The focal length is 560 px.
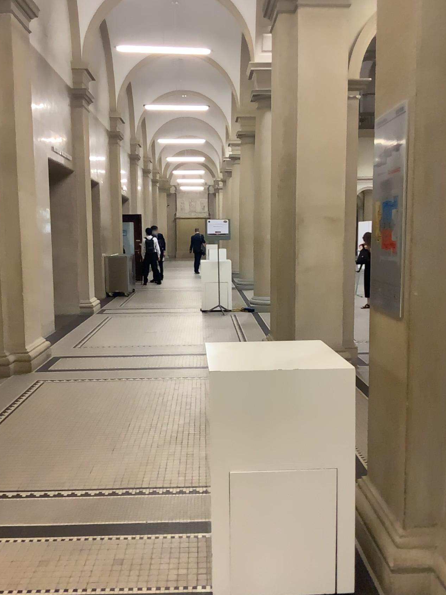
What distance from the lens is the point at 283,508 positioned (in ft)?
7.62

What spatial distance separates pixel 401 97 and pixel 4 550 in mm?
2798

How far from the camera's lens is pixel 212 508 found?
2.32 m

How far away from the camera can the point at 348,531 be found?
2.34 m

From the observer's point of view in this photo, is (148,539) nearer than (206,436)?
No

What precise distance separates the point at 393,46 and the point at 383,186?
0.59m

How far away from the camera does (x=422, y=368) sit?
2.36m

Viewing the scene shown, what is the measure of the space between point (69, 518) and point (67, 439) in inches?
45.3

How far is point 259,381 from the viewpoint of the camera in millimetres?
2262

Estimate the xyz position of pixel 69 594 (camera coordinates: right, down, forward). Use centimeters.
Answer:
(-66, 127, 242)

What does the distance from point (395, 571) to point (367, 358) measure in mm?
932

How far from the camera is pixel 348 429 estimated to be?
2.31 meters

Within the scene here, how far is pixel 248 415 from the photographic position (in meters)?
2.27

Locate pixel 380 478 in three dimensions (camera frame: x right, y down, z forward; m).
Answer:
(0.74, 0.85, 2.64)

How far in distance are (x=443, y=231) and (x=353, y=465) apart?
1087mm

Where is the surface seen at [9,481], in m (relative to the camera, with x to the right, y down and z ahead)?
(-1.32, 1.14, 3.48)

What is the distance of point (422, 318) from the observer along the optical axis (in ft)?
7.65

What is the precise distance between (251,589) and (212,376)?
906 millimetres

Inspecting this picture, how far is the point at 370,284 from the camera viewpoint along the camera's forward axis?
2.67 metres
